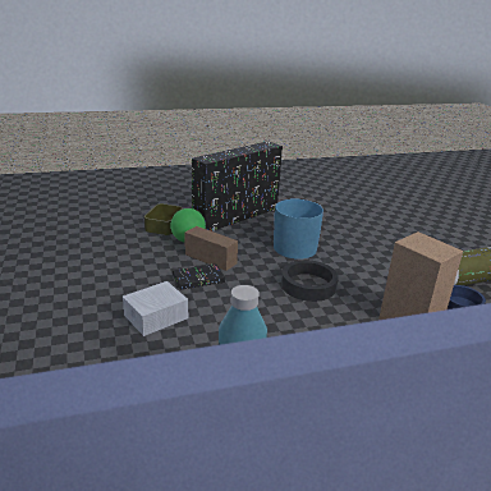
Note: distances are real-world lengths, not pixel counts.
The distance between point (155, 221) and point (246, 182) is 0.203 metres.
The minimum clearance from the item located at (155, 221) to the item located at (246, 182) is 0.024 metres.
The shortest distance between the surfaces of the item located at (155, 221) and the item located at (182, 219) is 0.011 metres.
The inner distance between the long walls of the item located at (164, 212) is 0.054 metres.
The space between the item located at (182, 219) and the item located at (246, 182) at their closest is 0.012 metres.
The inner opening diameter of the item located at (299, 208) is 0.087 metres.
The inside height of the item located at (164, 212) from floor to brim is 0.027 metres.
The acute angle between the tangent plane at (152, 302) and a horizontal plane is 0°.
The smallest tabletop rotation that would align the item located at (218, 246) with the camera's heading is 57°.
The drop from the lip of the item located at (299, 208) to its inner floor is 0.083 metres.
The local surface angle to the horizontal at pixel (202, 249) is 90°.
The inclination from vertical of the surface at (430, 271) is 0°.
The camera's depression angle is 28°.
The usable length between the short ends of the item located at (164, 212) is 0.075 metres.
